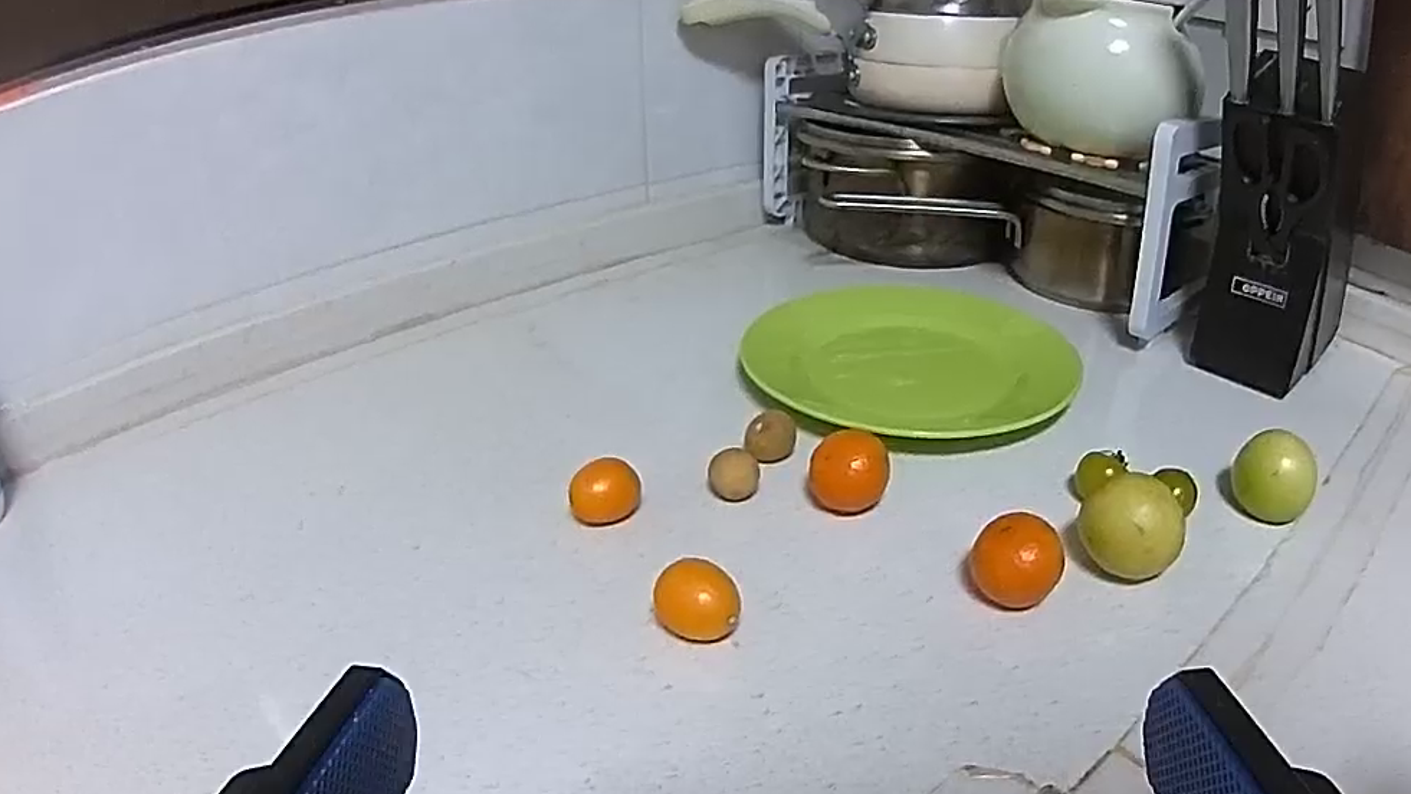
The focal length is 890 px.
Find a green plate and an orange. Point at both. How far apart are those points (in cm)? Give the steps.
Green plate: at (889, 358), depth: about 58.9 cm
Orange: at (1017, 560), depth: about 36.5 cm
Offset in the image plane: about 10.5 cm
Depth offset = 58.9 - 36.5 = 22.4 cm
Distance = sqrt(offset in the image plane^2 + depth offset^2) = sqrt(10.5^2 + 22.4^2) = 24.7 cm
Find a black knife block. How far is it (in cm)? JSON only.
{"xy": [1289, 176], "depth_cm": 48.1}
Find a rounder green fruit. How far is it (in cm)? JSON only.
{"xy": [1273, 481], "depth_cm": 41.2}
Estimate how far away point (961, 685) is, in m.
0.338
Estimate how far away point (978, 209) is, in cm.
70.5
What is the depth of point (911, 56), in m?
0.689
